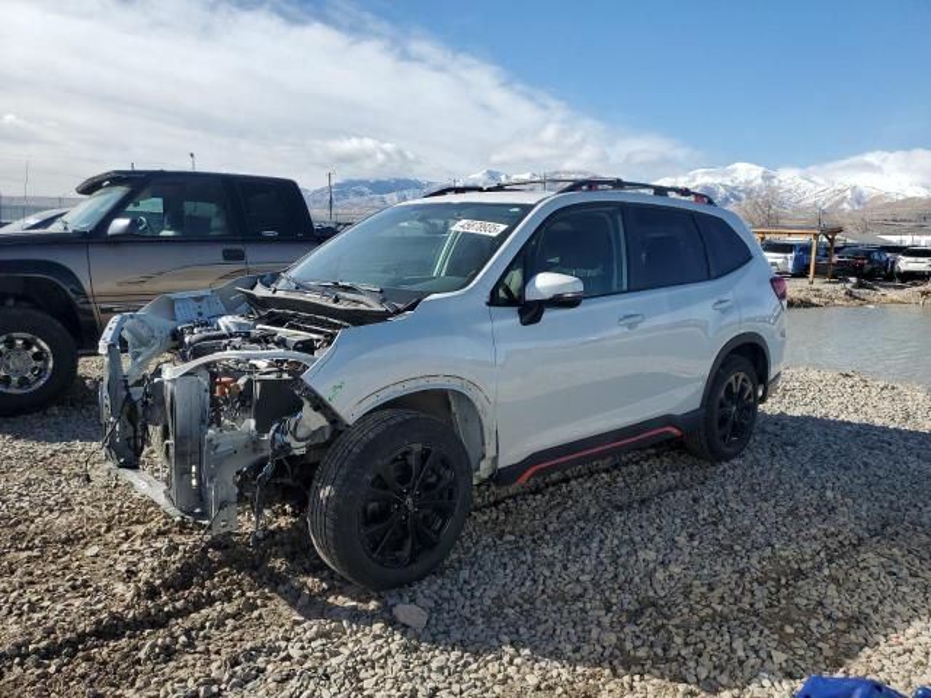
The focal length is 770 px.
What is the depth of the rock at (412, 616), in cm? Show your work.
Opposite edges: (392, 607), (426, 623)
Actual size ≈ 16.5 cm
Size in pixels = sqrt((426 - 392)^2 + (623 - 607)^2) = 38 px
Distance = focal length * actual size / size in pixels = 770 * 16.5 / 38 = 334.3 cm
